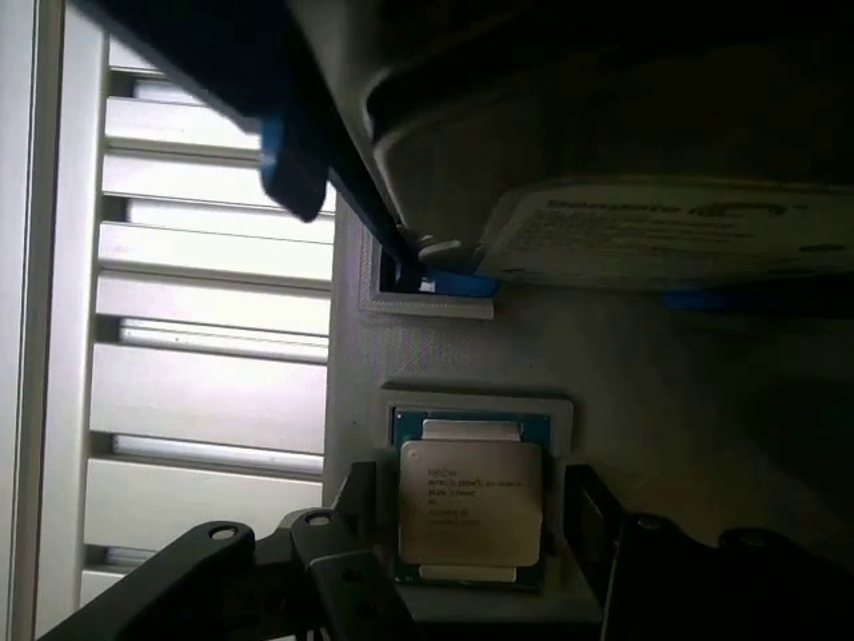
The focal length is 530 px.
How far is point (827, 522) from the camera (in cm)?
16.1
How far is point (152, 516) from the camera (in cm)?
17.8
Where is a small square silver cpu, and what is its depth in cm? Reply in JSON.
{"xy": [470, 493], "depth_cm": 15.2}
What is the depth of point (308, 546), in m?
0.094
